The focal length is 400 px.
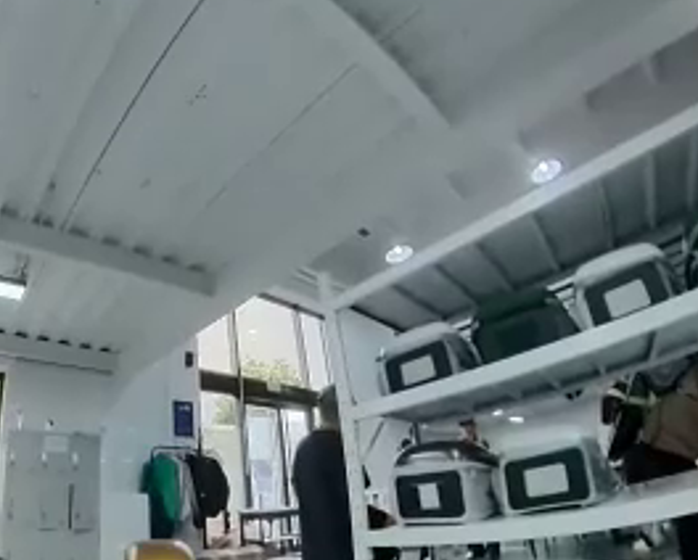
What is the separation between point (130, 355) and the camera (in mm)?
3325

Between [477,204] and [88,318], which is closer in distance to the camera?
[88,318]

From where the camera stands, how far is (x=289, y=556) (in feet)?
11.84

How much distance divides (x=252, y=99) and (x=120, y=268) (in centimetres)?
129.0

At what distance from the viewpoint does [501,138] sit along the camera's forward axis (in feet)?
6.67

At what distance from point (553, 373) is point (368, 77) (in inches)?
56.66

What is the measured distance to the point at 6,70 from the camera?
1.19m

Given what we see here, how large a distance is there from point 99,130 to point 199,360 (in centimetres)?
334.8

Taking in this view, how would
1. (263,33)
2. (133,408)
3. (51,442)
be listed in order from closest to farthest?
(263,33) → (51,442) → (133,408)

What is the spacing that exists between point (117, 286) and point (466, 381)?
2.52 m

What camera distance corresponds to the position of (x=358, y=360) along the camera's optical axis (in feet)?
21.00

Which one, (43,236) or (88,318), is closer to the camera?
(43,236)

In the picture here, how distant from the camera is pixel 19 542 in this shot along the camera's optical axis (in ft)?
5.98

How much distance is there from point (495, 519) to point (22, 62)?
2291mm

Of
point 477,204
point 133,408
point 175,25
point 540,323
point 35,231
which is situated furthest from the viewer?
point 477,204

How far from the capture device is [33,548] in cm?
188.1

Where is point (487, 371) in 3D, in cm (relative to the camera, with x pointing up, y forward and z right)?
(-23.5, 114.3, 39.0)

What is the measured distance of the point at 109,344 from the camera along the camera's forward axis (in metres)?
3.34

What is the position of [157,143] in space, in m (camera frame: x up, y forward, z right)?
(0.708, 1.810, -0.873)

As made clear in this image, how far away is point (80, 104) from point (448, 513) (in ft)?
6.88

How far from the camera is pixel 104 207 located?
6.535 ft

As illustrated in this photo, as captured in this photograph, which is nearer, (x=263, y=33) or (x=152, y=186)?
(x=263, y=33)

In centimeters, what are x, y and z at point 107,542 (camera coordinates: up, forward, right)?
(-212.1, 232.9, -182.1)
